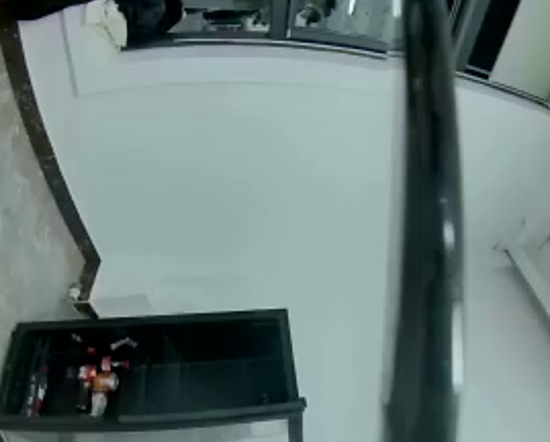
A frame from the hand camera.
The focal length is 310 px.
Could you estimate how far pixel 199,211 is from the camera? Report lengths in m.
1.55 meters
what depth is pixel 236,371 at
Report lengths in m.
1.18 meters
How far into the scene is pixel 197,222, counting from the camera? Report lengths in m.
1.59 meters
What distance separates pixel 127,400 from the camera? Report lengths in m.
1.09 meters
